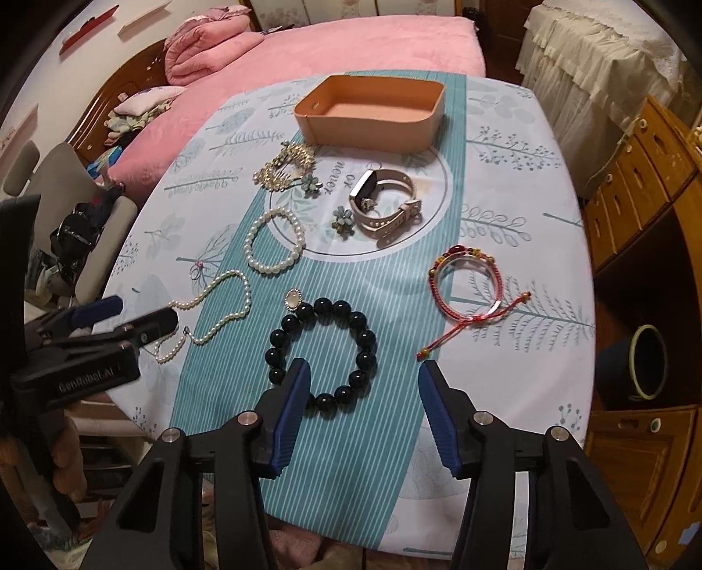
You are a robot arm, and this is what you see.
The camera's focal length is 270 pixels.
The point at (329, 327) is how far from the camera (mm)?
217 millimeters

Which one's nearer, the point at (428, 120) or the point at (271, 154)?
The point at (428, 120)

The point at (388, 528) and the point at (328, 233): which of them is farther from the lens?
The point at (328, 233)

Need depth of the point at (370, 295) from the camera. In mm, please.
220 millimeters

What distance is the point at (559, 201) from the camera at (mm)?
222 millimeters

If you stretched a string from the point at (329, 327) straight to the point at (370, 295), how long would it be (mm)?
43 millimeters

